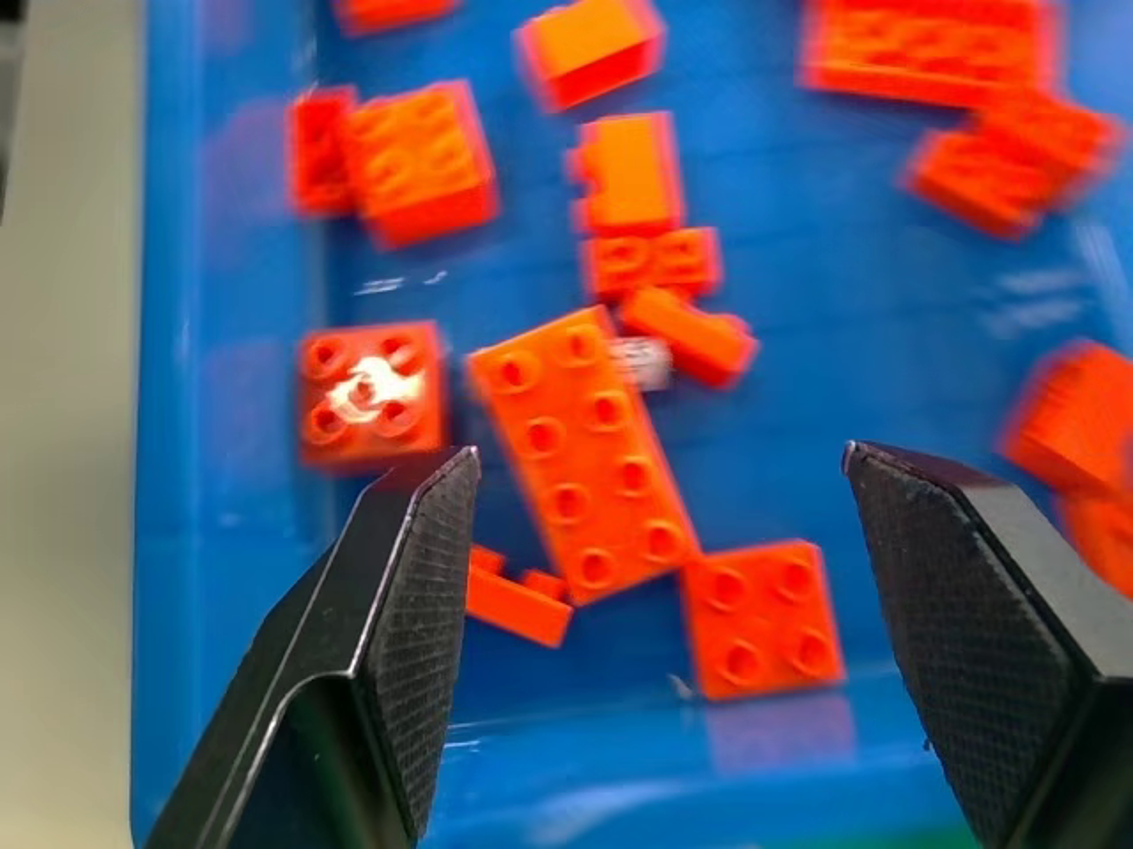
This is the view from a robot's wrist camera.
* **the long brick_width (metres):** 0.030
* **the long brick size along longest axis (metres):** 0.059
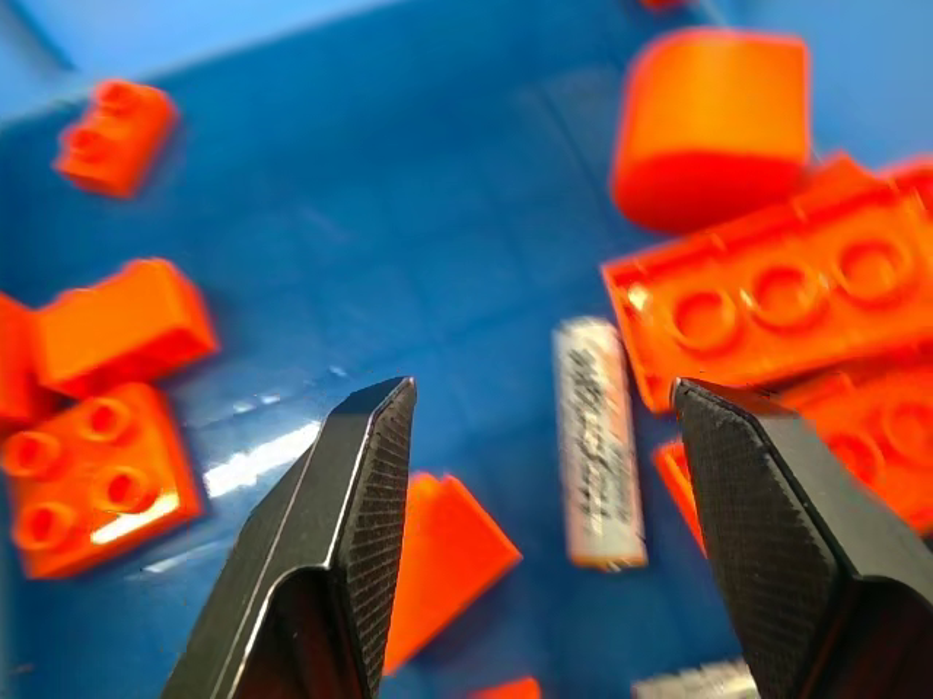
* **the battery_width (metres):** 0.016
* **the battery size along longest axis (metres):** 0.053
